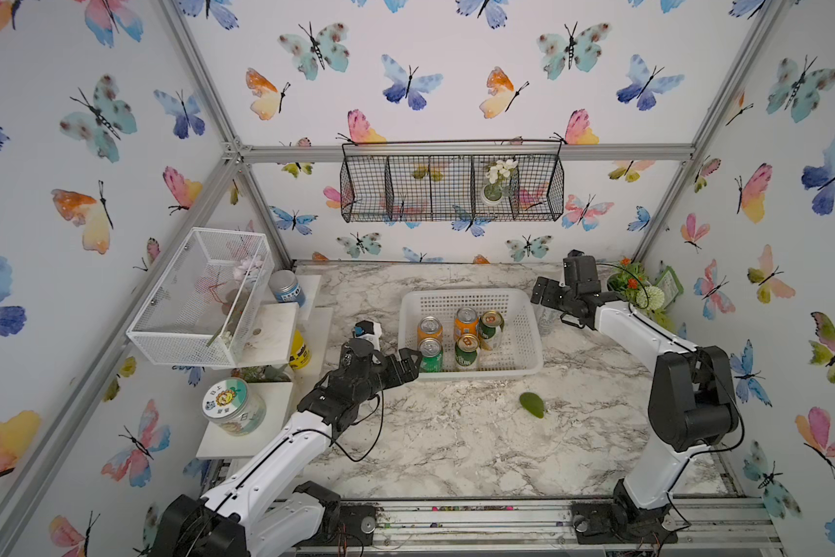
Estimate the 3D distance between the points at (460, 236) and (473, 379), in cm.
46.7
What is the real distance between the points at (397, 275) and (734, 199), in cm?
91.1
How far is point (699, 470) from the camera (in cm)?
82.2
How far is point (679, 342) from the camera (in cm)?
53.8
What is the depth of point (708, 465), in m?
0.83
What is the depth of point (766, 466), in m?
0.77
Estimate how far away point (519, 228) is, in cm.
115.9
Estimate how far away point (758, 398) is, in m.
0.79
